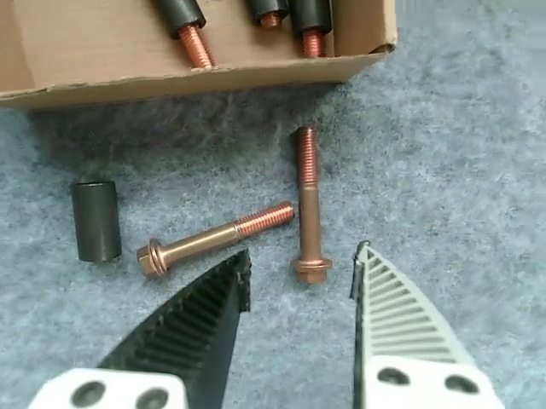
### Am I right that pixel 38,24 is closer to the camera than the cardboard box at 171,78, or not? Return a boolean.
False

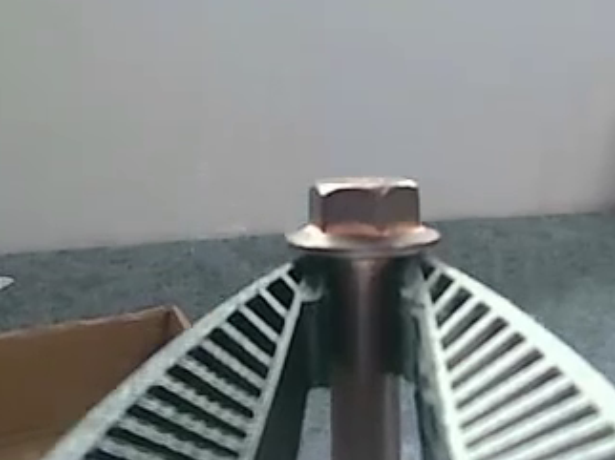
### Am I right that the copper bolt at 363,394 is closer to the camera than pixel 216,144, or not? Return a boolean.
True

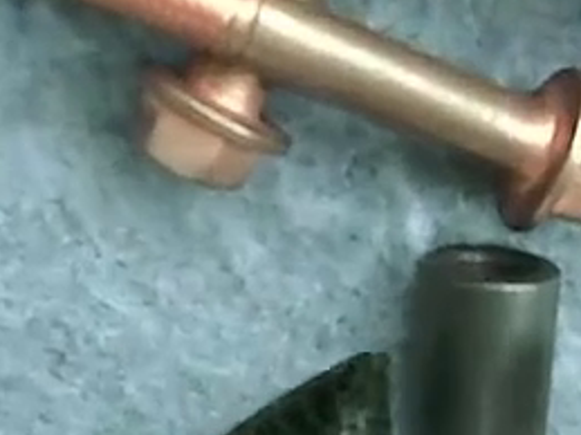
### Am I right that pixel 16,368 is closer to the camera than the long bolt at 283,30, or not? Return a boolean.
False

